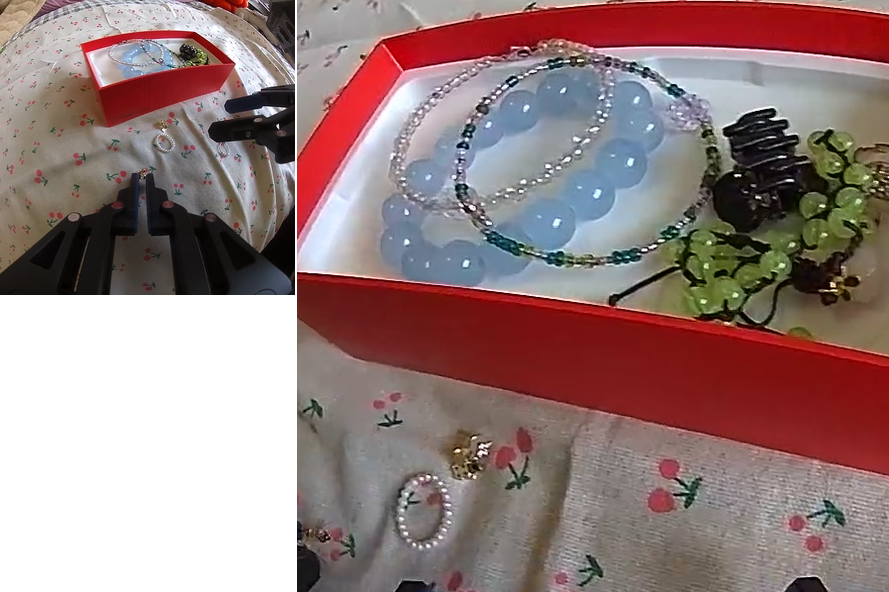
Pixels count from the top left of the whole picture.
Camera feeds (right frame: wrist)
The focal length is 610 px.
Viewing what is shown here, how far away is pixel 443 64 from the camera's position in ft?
0.608

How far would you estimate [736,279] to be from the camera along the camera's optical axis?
0.378 ft

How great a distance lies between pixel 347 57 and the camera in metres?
0.290

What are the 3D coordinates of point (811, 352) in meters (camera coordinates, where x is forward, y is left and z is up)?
(0.088, -0.033, -0.008)

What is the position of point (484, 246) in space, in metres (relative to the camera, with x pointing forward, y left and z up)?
(0.139, 0.025, 0.012)

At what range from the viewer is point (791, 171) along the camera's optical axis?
11.6 cm

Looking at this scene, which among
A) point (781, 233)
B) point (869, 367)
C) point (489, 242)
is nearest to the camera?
point (869, 367)

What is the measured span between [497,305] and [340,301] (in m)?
0.052

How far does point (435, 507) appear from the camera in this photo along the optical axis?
0.518 feet

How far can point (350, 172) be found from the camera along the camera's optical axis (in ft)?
0.573

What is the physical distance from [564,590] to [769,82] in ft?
0.444

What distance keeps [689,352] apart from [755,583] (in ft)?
0.200

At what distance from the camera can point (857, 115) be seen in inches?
5.17

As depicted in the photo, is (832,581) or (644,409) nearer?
(832,581)

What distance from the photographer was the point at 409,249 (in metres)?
0.147

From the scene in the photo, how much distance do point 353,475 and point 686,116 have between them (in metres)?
0.138

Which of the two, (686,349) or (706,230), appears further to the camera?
(706,230)
